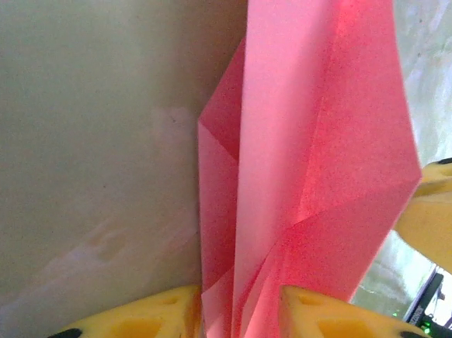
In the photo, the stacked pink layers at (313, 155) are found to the right of the gripper.
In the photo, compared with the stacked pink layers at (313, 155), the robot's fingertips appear lower.
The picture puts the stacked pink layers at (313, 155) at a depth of 4 in.
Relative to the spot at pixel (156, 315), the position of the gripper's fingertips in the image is higher.
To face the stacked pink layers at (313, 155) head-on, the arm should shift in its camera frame up.
